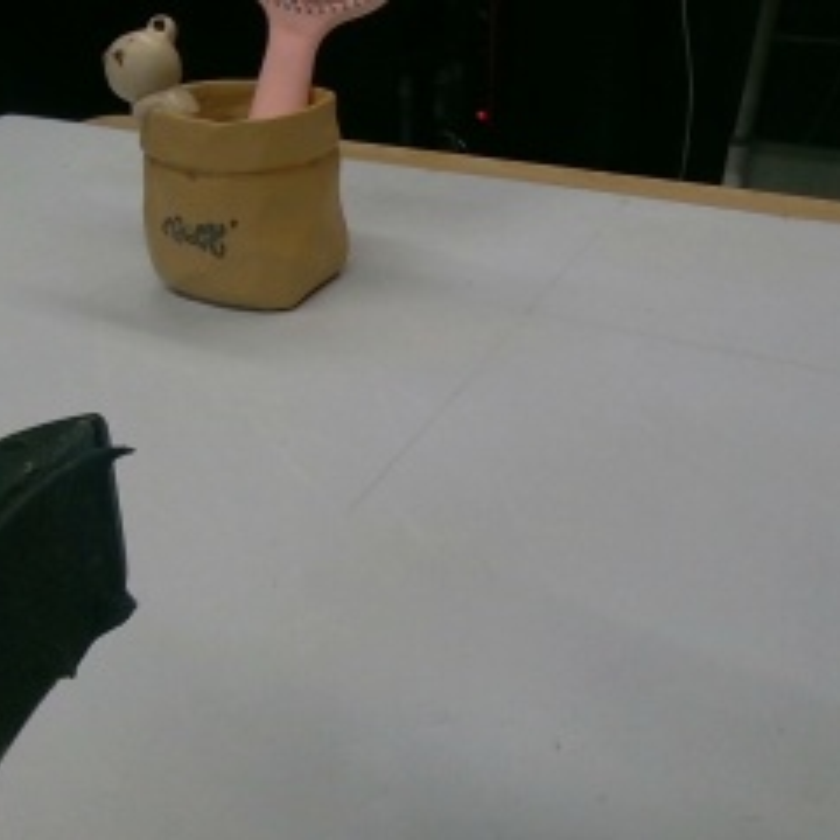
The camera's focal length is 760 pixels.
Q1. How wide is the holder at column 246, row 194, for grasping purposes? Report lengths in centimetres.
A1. 7.6 cm

